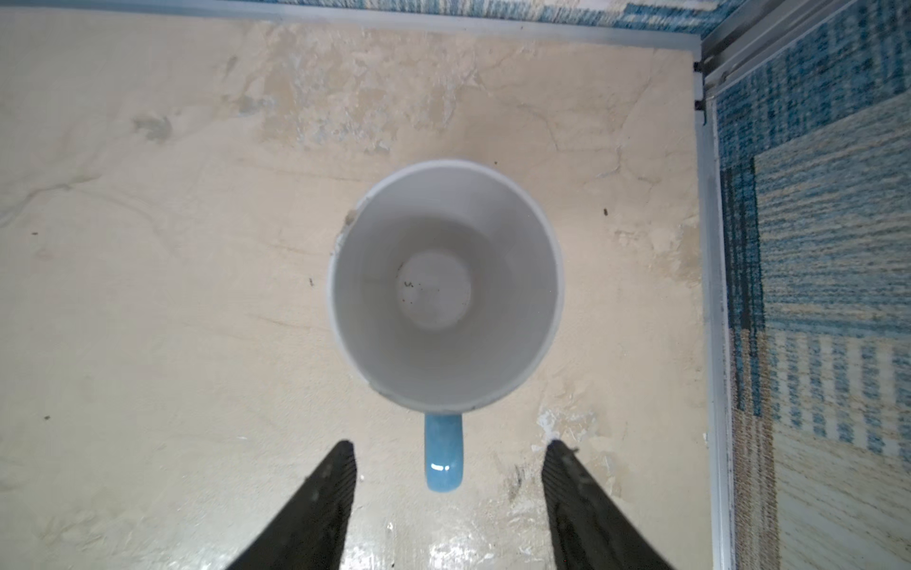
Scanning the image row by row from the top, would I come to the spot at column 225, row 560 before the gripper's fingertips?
No.
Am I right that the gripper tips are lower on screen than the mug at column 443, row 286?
Yes.
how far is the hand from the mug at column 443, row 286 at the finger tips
Around 0.129 m.
